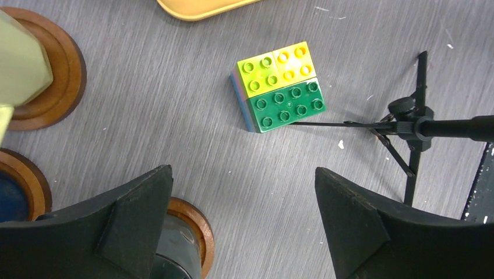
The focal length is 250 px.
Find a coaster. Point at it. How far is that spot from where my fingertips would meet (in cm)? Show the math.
Where the fingertips would meet: pixel (242, 171), depth: about 14.9 cm
Coaster: pixel (182, 209), depth: about 25.5 cm
Ahead = object depth - fingertip depth = 25.5 - 14.9 = 10.6 cm
Right of the fingertips: about -6.3 cm
Down from the fingertips: about 5.2 cm
Straight-line distance = sqrt(ahead^2 + right^2 + down^2) = sqrt(10.6^2 + (-6.3)^2 + 5.2^2) = 13.4 cm
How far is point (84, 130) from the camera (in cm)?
24.6
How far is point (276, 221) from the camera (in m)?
0.283
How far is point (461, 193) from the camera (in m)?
0.320
